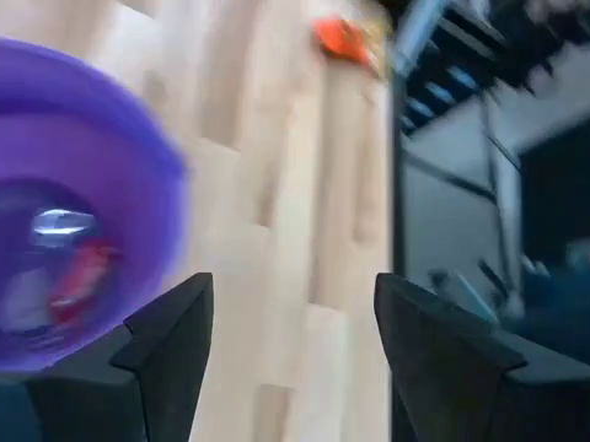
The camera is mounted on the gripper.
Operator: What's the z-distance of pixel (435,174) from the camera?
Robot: I'd say 71.0 in.
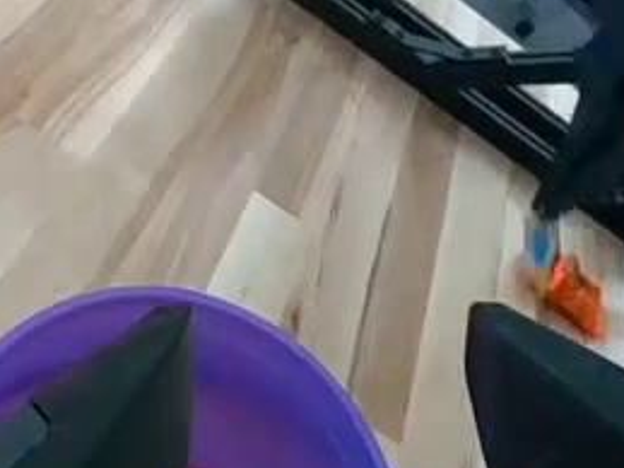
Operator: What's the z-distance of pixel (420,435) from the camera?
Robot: I'd say 17.2 in.
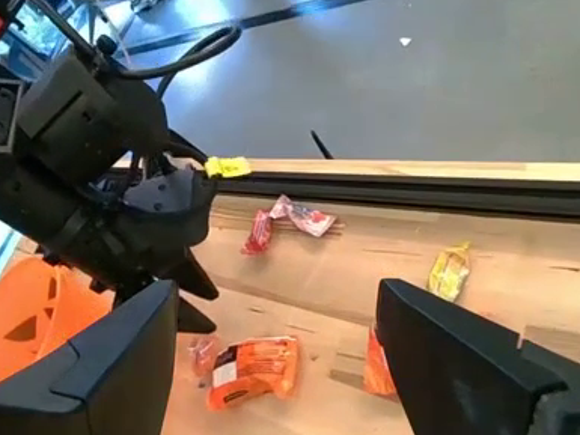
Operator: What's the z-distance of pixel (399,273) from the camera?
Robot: I'd say 14.5 in.
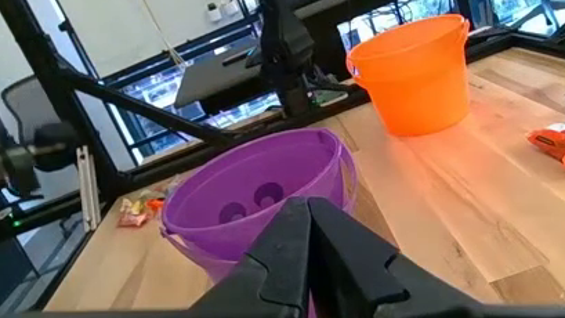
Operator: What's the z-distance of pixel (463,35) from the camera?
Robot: I'd say 20.5 in.
